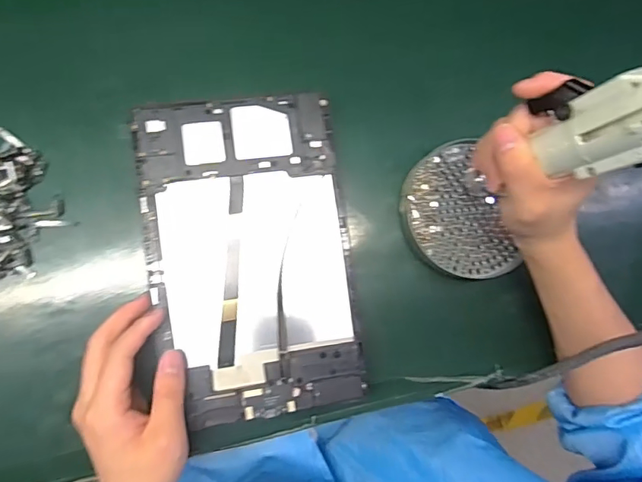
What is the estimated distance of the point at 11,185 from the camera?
378 millimetres

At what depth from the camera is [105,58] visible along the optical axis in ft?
1.427

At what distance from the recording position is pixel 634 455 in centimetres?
35.4

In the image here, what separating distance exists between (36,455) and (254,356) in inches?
7.15

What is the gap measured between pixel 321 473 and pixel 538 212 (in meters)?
0.280

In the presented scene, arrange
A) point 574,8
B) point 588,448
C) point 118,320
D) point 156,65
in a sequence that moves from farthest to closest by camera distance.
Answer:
1. point 574,8
2. point 156,65
3. point 588,448
4. point 118,320

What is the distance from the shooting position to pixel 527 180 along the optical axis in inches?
11.99

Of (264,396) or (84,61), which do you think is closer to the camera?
(264,396)

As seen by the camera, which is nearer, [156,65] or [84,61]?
[84,61]

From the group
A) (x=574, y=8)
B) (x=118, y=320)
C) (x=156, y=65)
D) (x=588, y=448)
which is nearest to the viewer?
(x=118, y=320)

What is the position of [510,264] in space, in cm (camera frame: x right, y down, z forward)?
(16.1, 2.0, 41.8)

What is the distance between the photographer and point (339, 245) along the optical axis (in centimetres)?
38.7

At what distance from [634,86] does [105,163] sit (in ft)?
1.178

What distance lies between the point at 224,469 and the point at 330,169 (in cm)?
28.5

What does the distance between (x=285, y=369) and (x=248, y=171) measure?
15.3 cm

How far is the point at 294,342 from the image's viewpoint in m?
0.373

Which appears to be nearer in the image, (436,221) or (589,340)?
(589,340)

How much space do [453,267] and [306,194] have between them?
137 mm

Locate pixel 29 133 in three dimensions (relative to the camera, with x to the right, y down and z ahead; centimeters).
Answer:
(-23.3, -8.6, 39.5)

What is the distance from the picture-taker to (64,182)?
387 mm

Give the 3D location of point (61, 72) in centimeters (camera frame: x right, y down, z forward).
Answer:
(-22.1, -14.3, 42.1)

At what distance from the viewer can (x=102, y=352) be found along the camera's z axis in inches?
13.35

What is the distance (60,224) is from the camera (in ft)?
1.258
